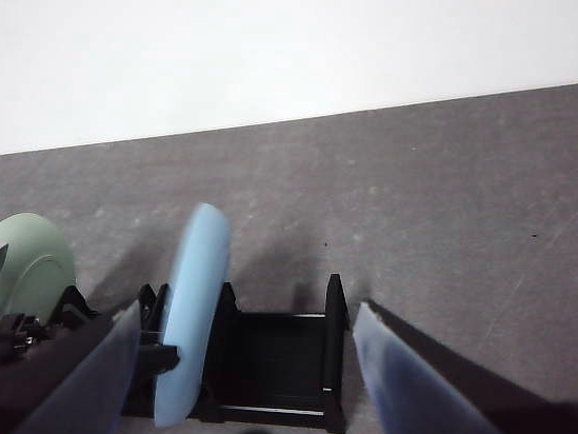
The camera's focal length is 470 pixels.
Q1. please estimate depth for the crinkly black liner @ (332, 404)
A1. can't see any crinkly black liner

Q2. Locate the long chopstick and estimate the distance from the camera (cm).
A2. no long chopstick visible

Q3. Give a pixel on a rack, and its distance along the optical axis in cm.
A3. (282, 360), 48.2 centimeters

